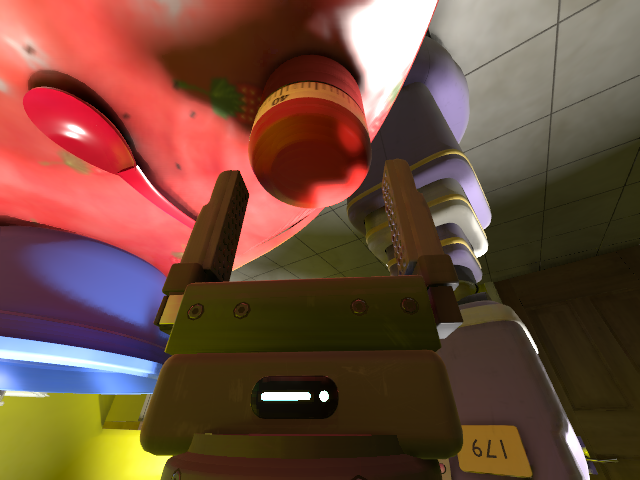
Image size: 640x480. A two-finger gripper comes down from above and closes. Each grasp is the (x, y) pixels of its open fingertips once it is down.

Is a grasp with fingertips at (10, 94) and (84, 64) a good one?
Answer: No

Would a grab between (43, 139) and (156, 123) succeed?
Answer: Yes

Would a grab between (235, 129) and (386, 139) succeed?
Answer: Yes

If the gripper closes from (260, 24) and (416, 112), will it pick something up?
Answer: No

